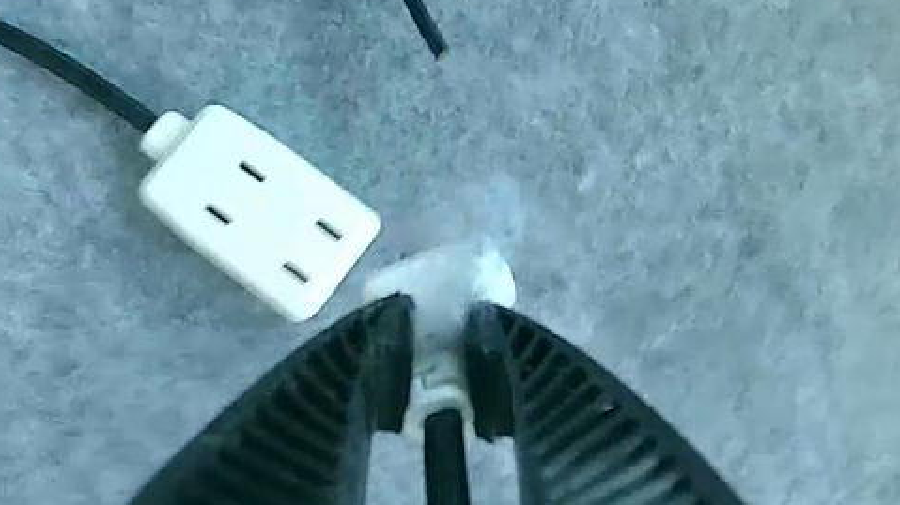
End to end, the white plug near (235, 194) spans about 56 millimetres.
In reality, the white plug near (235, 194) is 30 millimetres wide.
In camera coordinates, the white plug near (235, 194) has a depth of 192 millimetres.
